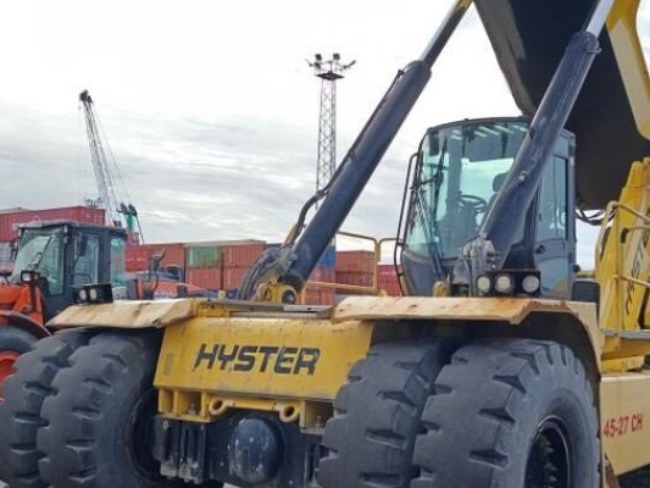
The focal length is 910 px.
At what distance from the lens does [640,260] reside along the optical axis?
7080 mm

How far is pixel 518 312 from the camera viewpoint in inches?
157

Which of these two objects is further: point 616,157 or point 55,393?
point 616,157

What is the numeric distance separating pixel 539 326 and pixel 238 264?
31.5 metres

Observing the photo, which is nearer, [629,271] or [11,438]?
[11,438]

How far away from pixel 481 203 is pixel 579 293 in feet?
3.15

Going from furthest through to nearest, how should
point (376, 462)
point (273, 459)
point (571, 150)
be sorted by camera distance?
1. point (571, 150)
2. point (273, 459)
3. point (376, 462)

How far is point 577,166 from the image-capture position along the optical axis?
7.67 metres

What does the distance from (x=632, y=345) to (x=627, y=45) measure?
223 cm

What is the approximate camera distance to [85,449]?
4.92 m

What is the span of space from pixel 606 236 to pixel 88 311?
374 cm

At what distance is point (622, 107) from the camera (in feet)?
22.9

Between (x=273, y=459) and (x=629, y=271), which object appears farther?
(x=629, y=271)

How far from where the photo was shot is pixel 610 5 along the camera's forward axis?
594cm

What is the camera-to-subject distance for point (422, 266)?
589cm

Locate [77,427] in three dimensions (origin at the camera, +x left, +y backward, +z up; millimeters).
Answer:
(1334, -4949, -995)

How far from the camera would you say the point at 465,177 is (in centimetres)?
592

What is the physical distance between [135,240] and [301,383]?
159 feet

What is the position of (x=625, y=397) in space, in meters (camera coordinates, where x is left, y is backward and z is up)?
(-1.94, -5.72, -0.99)

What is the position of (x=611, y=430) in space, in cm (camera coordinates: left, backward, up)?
(-179, -551, -116)

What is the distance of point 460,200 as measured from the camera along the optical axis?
589 cm

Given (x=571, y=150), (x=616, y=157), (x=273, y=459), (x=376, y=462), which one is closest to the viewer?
(x=376, y=462)

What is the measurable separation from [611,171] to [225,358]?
412 centimetres
